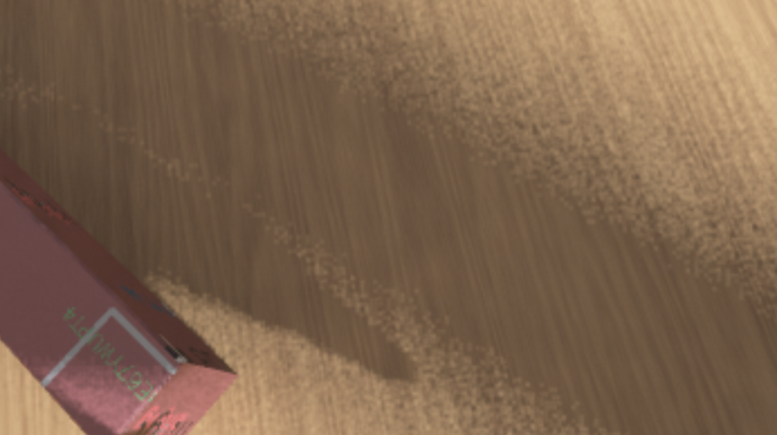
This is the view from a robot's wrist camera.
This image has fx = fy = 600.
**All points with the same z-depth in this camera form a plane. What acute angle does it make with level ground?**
19°

